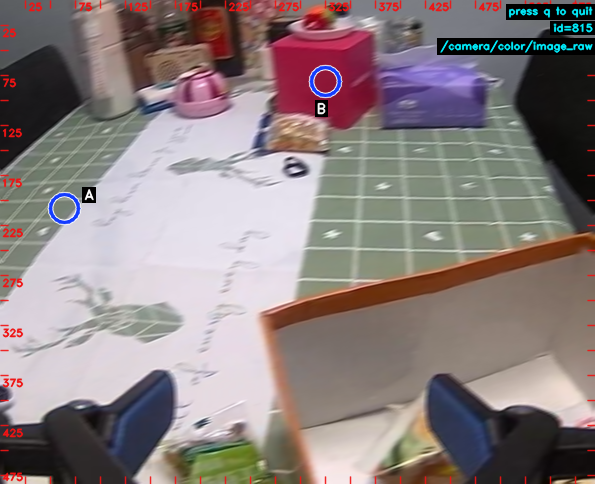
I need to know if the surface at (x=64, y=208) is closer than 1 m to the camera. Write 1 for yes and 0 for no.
1
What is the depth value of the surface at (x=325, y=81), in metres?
0.689
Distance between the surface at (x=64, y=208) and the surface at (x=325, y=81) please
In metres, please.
0.386
